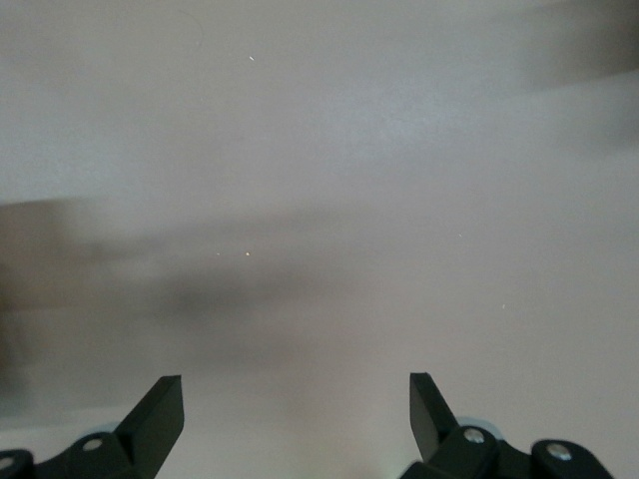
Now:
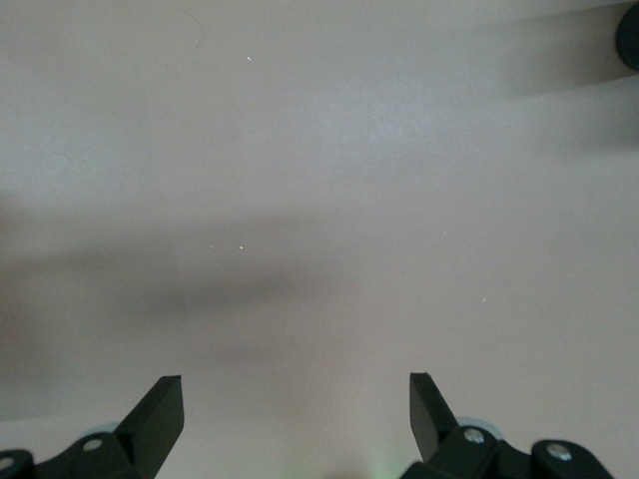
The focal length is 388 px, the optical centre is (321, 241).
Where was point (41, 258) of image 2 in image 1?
[48, 267]
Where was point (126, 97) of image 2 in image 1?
[127, 102]
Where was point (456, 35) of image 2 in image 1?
[470, 26]
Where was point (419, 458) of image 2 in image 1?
on the gripper
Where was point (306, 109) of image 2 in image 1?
[311, 109]
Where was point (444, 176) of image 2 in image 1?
[459, 176]
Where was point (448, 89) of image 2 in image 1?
[462, 84]
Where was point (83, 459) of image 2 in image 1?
on the gripper
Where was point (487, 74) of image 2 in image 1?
[504, 66]
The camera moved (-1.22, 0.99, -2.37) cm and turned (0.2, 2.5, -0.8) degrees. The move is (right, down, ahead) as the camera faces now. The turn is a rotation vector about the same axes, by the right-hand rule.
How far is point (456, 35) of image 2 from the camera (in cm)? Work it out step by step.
Same point in image 1: (470, 26)
Lens distortion: small
Corrected for the turn = (470, 26) rotated by (-0.2, -2.5, 0.8) degrees = (454, 33)
Disparity in x = 454 - 456 = -2 px, too small to triangulate
Depth ≈ 53.3 cm
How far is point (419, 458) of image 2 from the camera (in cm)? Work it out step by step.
Same point in image 1: it moves with the camera, so can't triangulate
Depth ≈ 66.8 cm
